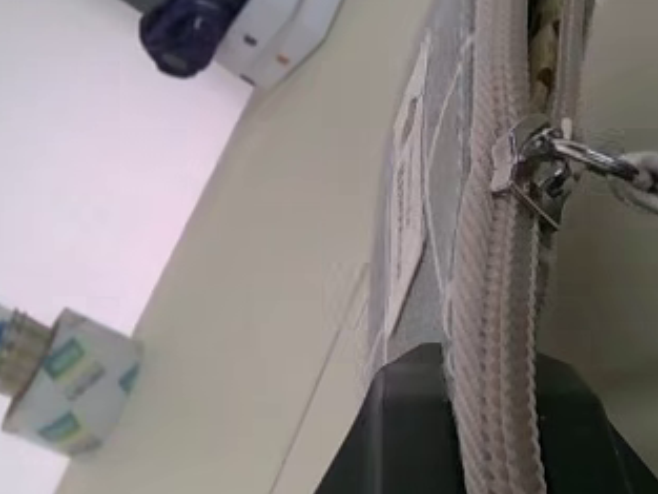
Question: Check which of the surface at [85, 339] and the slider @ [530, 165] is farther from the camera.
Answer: the surface at [85, 339]

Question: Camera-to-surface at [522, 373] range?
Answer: 67mm

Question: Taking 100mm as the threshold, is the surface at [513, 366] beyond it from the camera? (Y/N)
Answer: N

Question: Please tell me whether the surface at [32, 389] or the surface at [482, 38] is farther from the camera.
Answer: the surface at [32, 389]

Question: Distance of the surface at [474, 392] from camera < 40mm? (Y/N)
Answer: N

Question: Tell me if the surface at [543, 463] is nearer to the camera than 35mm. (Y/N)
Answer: N

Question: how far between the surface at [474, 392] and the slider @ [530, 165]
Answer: 21mm

